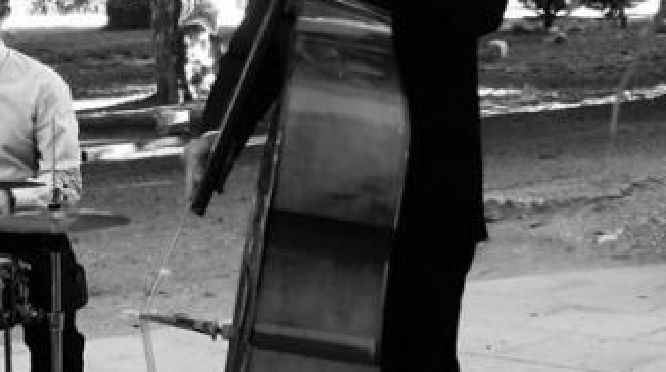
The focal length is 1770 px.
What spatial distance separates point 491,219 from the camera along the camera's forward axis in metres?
11.5

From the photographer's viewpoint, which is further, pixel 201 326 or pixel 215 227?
pixel 215 227

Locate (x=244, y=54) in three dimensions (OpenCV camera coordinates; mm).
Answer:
(-192, -286, 3827)

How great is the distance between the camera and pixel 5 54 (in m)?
5.58

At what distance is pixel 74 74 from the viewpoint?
26.9 metres

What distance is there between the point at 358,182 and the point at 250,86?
37cm

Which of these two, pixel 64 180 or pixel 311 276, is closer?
pixel 311 276

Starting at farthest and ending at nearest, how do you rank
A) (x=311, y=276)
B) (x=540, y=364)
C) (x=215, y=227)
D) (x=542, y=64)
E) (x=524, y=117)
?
(x=542, y=64)
(x=524, y=117)
(x=215, y=227)
(x=540, y=364)
(x=311, y=276)

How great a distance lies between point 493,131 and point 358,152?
14.5m

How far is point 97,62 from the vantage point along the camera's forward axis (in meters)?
28.6

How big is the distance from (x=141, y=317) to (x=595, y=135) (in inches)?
511

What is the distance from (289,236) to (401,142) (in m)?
0.28

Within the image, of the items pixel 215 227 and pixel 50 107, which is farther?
pixel 215 227

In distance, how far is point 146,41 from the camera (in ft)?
104

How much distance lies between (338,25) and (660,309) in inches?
212

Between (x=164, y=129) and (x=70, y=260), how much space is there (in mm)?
12888

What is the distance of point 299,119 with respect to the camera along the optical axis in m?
3.35

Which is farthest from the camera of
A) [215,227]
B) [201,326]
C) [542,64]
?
[542,64]

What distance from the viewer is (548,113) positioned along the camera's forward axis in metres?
19.5

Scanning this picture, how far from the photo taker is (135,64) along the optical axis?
2856cm

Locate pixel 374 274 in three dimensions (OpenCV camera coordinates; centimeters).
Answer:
(8, 17, 339)

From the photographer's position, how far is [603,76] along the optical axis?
81.9 ft

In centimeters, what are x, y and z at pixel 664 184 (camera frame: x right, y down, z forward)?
(219, -1, 1194)
